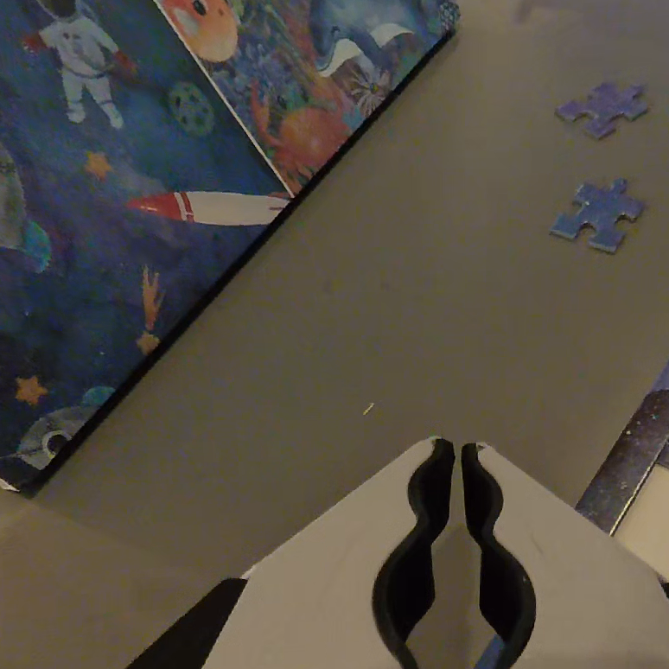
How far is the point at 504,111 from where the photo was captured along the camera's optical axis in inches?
13.05

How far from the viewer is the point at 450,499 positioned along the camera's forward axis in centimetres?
11.7

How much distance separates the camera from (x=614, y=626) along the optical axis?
0.077 meters

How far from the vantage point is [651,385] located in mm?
215

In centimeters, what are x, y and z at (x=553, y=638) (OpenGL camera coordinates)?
(2.7, -3.7, -7.7)

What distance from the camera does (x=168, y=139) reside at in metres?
0.270

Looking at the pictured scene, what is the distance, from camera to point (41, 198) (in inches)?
9.48

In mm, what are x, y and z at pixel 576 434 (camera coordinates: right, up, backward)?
(76, -31, -207)

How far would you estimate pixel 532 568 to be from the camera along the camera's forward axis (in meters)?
0.091

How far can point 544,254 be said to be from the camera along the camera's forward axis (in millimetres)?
266

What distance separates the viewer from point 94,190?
0.824 feet
